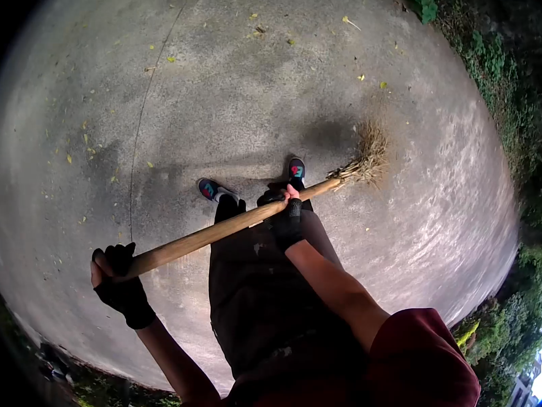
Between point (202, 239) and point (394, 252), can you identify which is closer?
point (202, 239)

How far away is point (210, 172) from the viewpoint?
1085 mm

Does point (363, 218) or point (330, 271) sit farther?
point (363, 218)

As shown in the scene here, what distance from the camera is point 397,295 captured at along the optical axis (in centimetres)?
201.6

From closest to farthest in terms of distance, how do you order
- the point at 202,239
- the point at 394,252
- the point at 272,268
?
the point at 202,239, the point at 272,268, the point at 394,252

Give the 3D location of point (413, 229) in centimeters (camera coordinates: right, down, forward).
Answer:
(133.1, 24.9, 162.1)

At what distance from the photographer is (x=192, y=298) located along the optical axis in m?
1.388

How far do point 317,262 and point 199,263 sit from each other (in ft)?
3.582

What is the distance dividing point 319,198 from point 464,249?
9.908 ft

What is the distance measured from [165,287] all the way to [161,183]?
76.2 cm

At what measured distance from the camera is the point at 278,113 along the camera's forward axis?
3.404 feet

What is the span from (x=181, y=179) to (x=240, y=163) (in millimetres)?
338

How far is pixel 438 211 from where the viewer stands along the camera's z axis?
1.638 metres

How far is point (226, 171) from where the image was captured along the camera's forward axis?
3.606ft

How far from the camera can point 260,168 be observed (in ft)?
3.701

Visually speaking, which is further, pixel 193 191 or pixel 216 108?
pixel 193 191

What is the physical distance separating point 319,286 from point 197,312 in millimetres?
1450

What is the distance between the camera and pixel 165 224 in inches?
45.02

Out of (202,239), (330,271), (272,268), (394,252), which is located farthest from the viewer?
(394,252)

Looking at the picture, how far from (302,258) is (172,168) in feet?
2.976

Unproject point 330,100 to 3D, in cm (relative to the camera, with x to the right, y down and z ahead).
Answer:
(32.6, -58.8, 105.1)

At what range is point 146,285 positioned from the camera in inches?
49.84

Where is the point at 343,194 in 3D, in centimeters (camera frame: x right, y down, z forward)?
(46.8, -6.1, 130.5)
